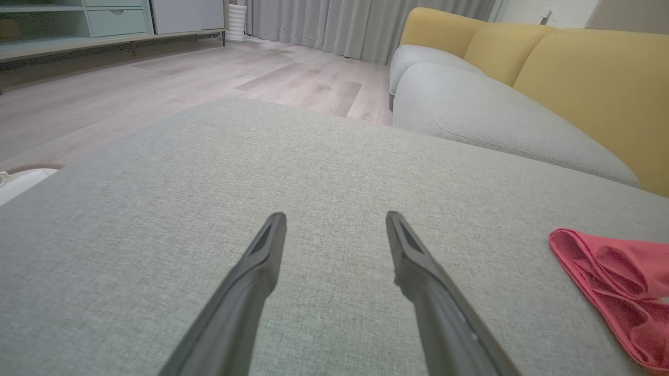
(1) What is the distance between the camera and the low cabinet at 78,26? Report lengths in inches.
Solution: 50.6 in
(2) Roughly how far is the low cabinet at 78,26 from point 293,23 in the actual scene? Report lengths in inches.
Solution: 98.5 in
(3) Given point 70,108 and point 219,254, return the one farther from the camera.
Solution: Point 70,108
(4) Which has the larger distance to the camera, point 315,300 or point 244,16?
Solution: Point 244,16
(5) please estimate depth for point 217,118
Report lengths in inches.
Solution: 13.7 in
